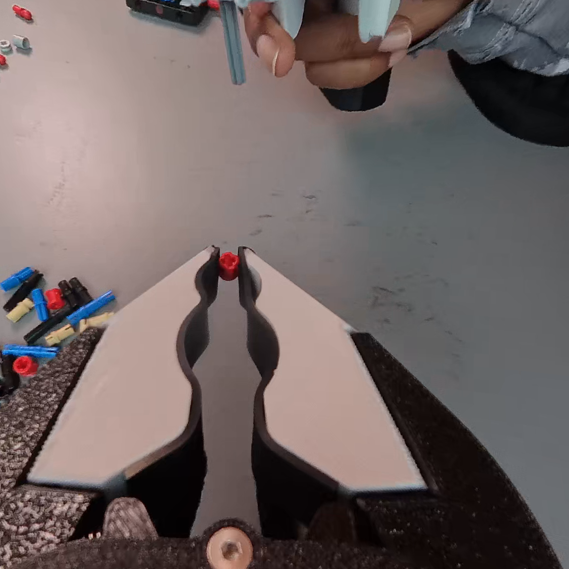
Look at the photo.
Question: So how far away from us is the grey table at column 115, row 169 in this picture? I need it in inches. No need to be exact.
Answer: 9in, roughly.

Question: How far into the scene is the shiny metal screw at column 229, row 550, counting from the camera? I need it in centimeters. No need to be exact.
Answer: Depth: 5cm.

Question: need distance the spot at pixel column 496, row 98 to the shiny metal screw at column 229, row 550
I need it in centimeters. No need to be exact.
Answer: Around 32cm, point to point.

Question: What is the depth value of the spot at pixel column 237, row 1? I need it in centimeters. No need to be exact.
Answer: Approximately 10cm.

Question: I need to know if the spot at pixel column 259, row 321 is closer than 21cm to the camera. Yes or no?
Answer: Yes.

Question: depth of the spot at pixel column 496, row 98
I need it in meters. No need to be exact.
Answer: The depth is 0.29m.

